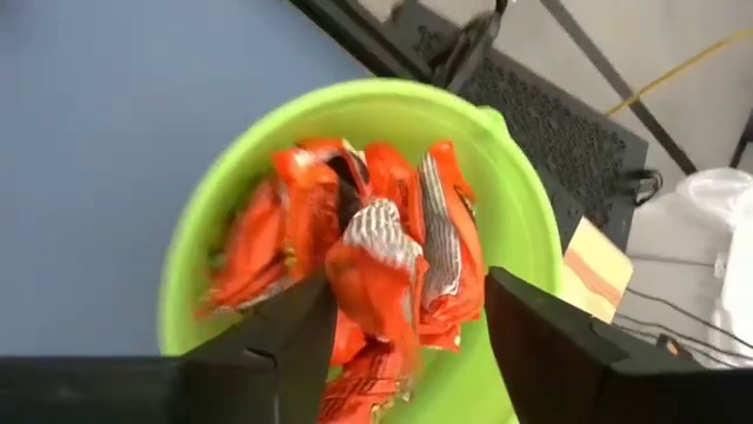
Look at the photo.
gap fingertips the lime green basket at column 401, row 112: 0.062 metres
